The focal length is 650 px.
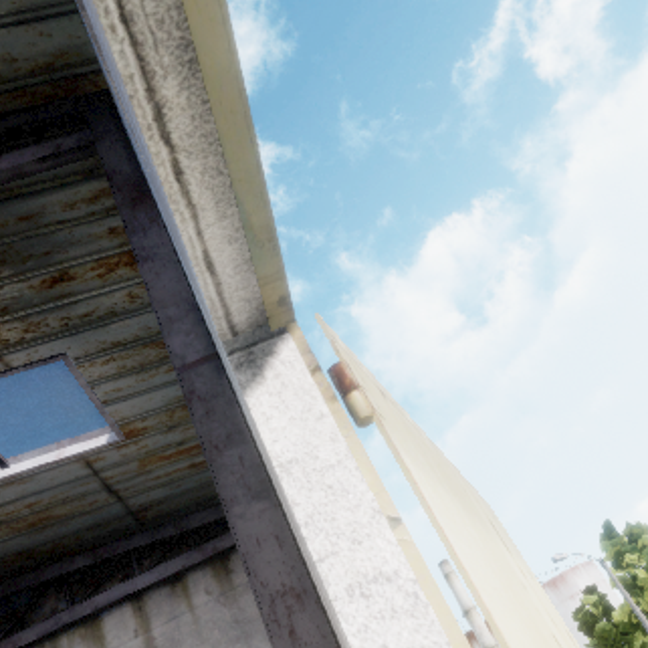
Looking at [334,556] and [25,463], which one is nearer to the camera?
[334,556]

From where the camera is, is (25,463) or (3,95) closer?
(3,95)

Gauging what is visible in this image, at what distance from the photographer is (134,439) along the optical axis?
30.2 ft

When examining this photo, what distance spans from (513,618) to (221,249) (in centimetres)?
130

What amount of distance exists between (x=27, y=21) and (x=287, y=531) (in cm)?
422

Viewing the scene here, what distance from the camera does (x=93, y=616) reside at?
35.0 ft

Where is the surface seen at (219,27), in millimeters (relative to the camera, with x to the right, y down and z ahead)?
(-206, -596, 1289)

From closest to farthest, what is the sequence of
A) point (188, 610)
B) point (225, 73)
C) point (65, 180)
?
point (225, 73)
point (65, 180)
point (188, 610)

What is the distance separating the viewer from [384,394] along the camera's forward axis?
2395 millimetres

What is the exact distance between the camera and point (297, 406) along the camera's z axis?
1.85 metres

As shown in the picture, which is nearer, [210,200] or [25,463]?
[210,200]

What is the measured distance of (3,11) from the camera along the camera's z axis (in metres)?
4.77

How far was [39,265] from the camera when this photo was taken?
6551 millimetres

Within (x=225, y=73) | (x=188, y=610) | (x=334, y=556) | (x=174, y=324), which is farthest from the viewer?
(x=188, y=610)

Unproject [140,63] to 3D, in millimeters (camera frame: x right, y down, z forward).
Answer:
(-366, -529, 1316)

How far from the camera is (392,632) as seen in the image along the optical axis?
1466 mm

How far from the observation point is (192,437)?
379 inches

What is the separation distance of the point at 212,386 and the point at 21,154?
275 centimetres

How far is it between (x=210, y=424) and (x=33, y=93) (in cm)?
350

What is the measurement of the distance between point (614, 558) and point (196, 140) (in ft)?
147

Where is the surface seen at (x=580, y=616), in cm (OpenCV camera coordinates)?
(2001, 2258, 4959)

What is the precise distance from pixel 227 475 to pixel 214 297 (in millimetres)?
1527

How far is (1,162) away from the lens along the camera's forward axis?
4939 mm
